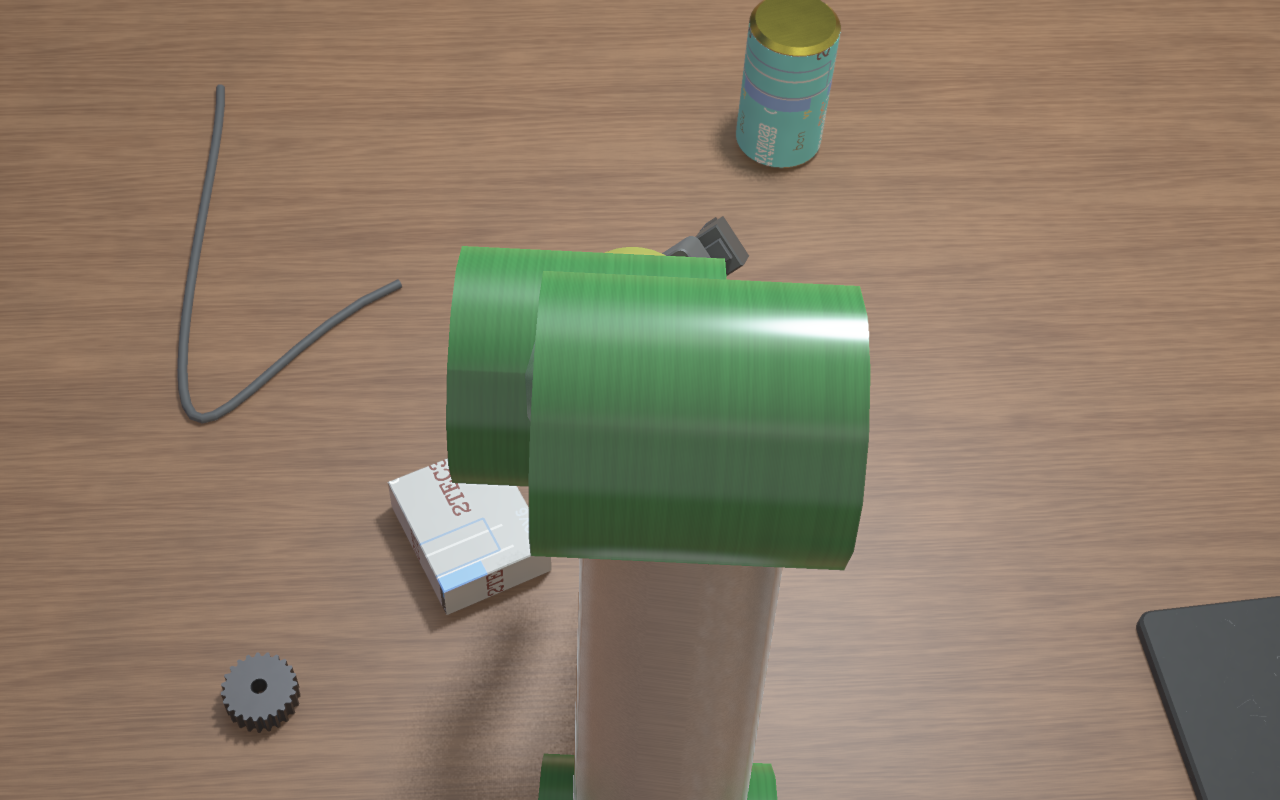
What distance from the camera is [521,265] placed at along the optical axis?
2.093ft

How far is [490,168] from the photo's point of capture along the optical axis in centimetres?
124.9

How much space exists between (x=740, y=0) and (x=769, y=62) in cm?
21.7

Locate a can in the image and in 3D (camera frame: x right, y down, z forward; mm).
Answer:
(786, 81), at (106, -229, 1183)

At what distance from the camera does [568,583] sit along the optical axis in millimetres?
1041

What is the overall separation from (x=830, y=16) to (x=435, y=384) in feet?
1.27

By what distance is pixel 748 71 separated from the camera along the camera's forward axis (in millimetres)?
1203

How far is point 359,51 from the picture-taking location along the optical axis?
4.326 feet

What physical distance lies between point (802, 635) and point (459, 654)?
213mm

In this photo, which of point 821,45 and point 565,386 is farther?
point 821,45

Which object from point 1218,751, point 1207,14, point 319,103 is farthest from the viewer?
point 1207,14

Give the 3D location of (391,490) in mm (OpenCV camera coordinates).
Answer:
(-158, 58, 1044)

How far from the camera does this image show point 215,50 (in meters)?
1.31

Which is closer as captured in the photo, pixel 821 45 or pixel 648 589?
pixel 648 589

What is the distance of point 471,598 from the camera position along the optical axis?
40.28 inches

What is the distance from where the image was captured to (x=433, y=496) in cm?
104.0

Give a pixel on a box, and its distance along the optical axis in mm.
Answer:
(465, 535), 1024 mm

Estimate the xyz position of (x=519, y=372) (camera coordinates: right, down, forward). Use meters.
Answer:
(-0.045, -0.010, 0.617)

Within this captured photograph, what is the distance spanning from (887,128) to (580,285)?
2.649ft
